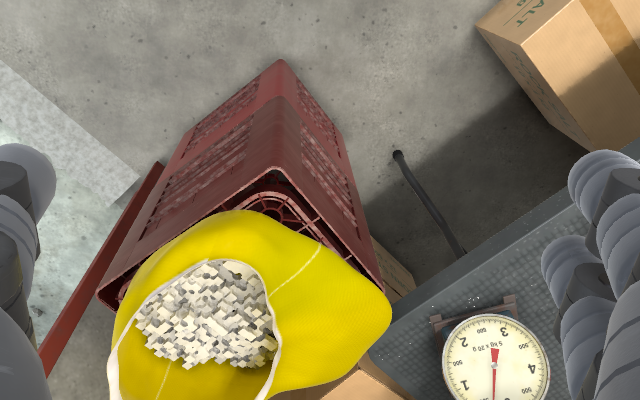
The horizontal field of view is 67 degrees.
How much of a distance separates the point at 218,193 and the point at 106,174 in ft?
2.783

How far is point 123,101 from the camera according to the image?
135.7 centimetres

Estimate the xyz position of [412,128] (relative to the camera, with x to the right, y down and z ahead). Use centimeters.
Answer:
(27.8, -21.5, 144.3)

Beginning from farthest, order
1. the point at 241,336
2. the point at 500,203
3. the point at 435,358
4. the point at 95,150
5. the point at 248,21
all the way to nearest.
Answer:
1. the point at 500,203
2. the point at 95,150
3. the point at 248,21
4. the point at 435,358
5. the point at 241,336

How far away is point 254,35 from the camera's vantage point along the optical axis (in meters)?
1.292

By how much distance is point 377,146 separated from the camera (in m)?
1.464

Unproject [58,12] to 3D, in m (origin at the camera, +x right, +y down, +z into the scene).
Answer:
(-0.675, -0.484, 1.239)

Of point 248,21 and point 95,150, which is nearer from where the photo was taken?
point 248,21

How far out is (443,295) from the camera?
798 mm

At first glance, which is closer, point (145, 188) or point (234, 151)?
point (234, 151)

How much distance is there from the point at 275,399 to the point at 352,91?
84.0cm

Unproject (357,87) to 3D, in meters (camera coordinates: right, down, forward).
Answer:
(0.107, -0.322, 1.375)

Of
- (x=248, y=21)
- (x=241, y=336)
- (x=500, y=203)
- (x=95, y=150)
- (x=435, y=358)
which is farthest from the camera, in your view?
(x=500, y=203)

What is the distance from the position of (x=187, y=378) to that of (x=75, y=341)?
222 millimetres

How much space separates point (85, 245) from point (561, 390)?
140.9 cm

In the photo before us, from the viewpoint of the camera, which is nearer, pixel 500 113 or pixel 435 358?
pixel 435 358

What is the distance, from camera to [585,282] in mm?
133

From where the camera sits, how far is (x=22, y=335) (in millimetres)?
79

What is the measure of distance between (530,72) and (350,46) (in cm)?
46.8

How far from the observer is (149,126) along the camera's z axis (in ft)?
4.577

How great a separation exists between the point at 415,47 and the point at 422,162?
0.353m

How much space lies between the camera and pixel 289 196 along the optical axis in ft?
2.318

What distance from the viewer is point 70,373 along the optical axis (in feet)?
2.590
